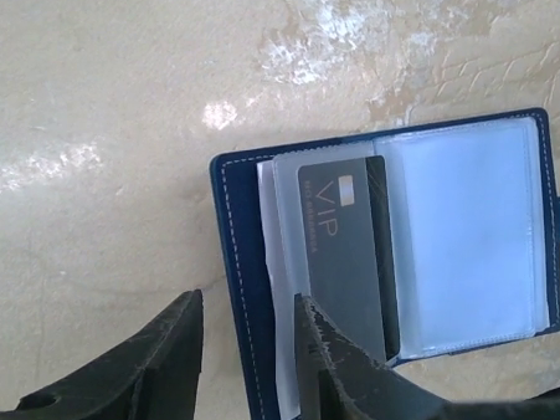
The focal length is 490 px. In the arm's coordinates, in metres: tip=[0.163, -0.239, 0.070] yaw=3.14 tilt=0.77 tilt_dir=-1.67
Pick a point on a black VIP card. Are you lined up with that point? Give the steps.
Black VIP card: pixel (344, 194)
Going straight down, the gripper lands at: (244, 295)
Gap right in the picture ≈ 0.038 m
Gap up in the picture ≈ 0.033 m
Picture right, in the arm's axes = (cos(yaw), sin(yaw)) = (cos(3.14), sin(3.14)) = (-1.000, 0.002)
Picture up, in the arm's axes = (-sin(yaw), cos(yaw)) = (-0.002, -1.000)
Move = gap right * picture right + gap up * picture up = 0.038 * (-1.000, 0.002) + 0.033 * (-0.002, -1.000) = (-0.038, -0.033) m
Goal = tip + move = (0.163, -0.239) + (-0.038, -0.033) = (0.125, -0.272) m
Distance to move = sqrt((-0.038)^2 + (-0.033)^2) = 0.050 m
Lined up (within 0.02 m)? 0.050 >= 0.02, so no
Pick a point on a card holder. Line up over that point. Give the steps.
Card holder: pixel (477, 204)
Going straight down, the gripper lands at: (244, 295)
Gap right in the picture ≈ 0.100 m
Gap up in the picture ≈ 0.029 m
Picture right, in the arm's axes = (cos(yaw), sin(yaw)) = (cos(3.14), sin(3.14)) = (-1.000, 0.002)
Picture up, in the arm's axes = (-sin(yaw), cos(yaw)) = (-0.002, -1.000)
Move = gap right * picture right + gap up * picture up = 0.100 * (-1.000, 0.002) + 0.029 * (-0.002, -1.000) = (-0.100, -0.029) m
Goal = tip + move = (0.163, -0.239) + (-0.100, -0.029) = (0.063, -0.268) m
Distance to move = sqrt((-0.100)^2 + (-0.029)^2) = 0.104 m
Lined up before moving (within 0.02 m)? 0.104 >= 0.02, so no
